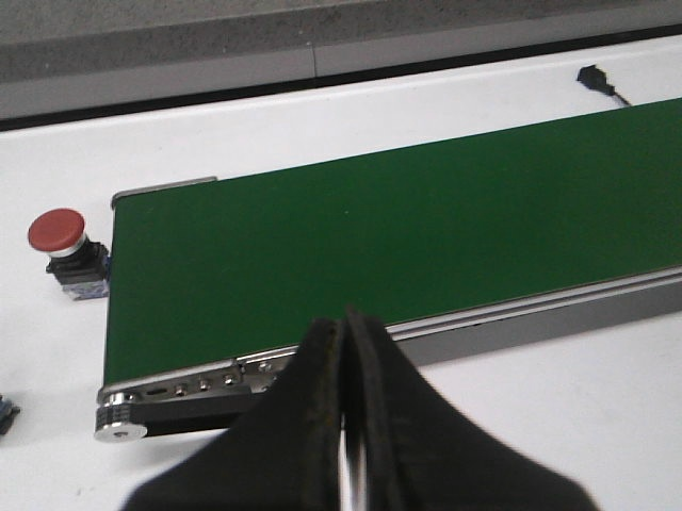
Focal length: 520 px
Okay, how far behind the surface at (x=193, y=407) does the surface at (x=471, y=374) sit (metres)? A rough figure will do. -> 0.07
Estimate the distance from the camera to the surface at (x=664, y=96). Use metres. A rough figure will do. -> 0.55
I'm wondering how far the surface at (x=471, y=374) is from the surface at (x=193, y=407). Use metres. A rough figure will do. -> 0.19
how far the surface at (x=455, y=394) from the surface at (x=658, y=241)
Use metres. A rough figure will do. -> 0.17
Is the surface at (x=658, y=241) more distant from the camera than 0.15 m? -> yep
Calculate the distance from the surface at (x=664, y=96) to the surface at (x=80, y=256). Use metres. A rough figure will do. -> 0.57
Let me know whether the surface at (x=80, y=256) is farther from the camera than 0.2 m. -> yep
